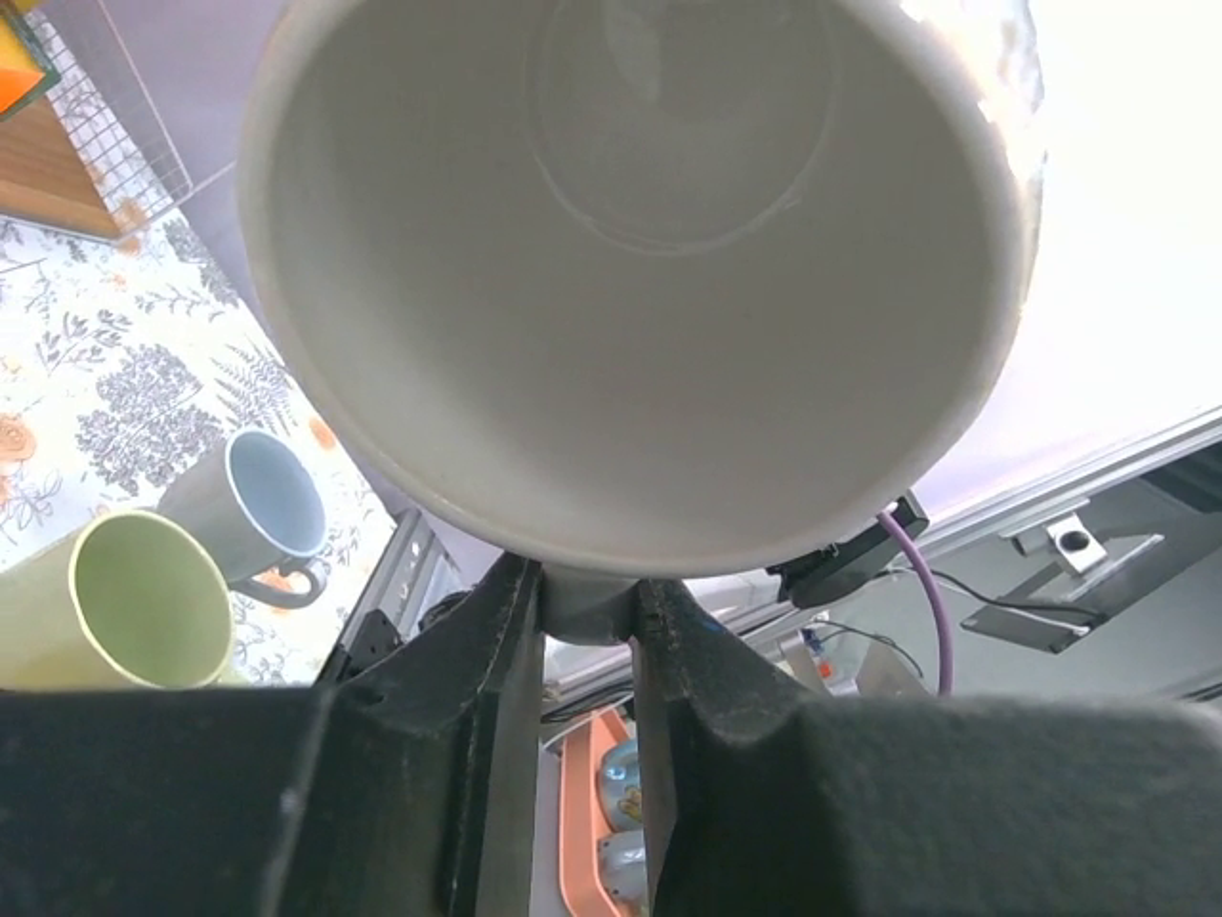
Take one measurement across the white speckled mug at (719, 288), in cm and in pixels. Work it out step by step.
True span ~ 8.9 cm
Endpoints: (256, 288), (1024, 288)
Span in pixels = 1024 - 256 = 768 px
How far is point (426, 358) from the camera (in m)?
0.12
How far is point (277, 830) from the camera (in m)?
0.03
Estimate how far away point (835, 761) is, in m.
0.03
